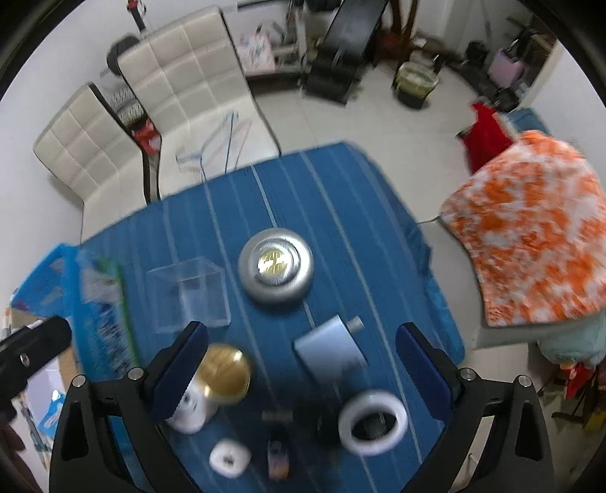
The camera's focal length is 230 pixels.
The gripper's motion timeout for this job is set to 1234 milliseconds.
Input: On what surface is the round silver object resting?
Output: A blue striped tablecloth
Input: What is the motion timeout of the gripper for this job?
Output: The gripper's motion timeout is 1234 milliseconds.
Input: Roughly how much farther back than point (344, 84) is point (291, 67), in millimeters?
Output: roughly 229 millimeters
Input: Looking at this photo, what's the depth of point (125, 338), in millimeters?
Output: roughly 229 millimeters
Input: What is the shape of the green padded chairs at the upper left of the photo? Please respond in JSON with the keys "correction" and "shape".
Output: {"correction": "The padded chairs are white or cream, not green.", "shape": "High rectangular backs with a grid of stitched squares"}
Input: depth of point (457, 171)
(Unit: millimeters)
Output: roughly 1066 millimeters
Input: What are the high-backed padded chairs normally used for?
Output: Sitting
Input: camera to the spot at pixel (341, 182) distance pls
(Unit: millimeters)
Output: roughly 276 millimeters
